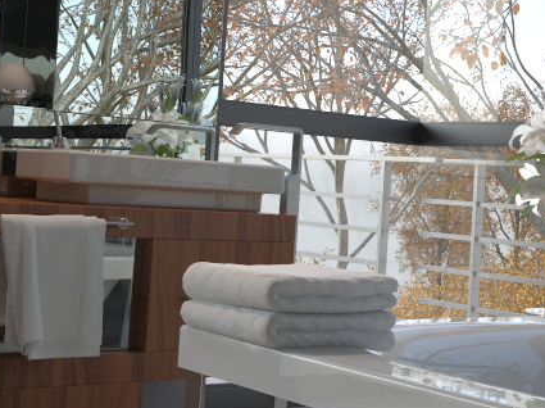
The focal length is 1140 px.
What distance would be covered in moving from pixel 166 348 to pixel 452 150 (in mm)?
14059

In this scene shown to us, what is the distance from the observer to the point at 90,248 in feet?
9.81

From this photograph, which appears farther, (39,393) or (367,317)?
(39,393)

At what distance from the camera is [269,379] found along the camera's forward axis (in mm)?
2047

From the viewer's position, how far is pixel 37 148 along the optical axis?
137 inches

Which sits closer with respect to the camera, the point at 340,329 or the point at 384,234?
the point at 340,329

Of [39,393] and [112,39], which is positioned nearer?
[39,393]

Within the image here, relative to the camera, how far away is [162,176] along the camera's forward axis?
329 centimetres

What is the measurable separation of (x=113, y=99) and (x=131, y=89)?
7 cm

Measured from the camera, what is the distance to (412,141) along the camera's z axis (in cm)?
447

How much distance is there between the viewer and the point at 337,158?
955cm

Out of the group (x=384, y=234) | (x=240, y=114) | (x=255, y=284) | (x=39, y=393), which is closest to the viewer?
(x=255, y=284)

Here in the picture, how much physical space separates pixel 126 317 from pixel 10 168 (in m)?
0.61

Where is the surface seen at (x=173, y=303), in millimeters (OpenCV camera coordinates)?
(-281, 281, 3263)

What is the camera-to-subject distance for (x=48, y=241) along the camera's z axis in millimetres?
2918

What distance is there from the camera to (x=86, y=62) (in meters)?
3.55

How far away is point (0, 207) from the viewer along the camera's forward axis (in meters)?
2.93

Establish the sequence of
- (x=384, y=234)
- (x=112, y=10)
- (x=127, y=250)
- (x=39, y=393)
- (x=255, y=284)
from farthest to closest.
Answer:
(x=384, y=234) > (x=112, y=10) > (x=127, y=250) > (x=39, y=393) > (x=255, y=284)

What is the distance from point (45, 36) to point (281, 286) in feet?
6.00

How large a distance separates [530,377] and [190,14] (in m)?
1.79

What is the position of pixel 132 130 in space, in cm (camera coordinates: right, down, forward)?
(-45, -24, 368)

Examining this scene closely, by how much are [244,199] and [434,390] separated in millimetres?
1852

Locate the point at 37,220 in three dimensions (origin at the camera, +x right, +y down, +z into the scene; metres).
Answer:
(-0.60, 0.04, 2.91)
